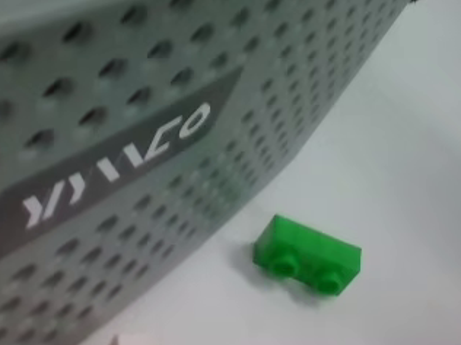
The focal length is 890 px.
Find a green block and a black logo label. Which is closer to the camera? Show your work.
Green block: pixel (291, 249), depth ≈ 28.3 cm
Black logo label: pixel (47, 198), depth ≈ 14.2 cm
Depths: 14.2 < 28.3
Answer: black logo label
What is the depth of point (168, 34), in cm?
13.3
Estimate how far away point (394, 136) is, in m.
0.374
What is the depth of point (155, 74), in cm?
14.1
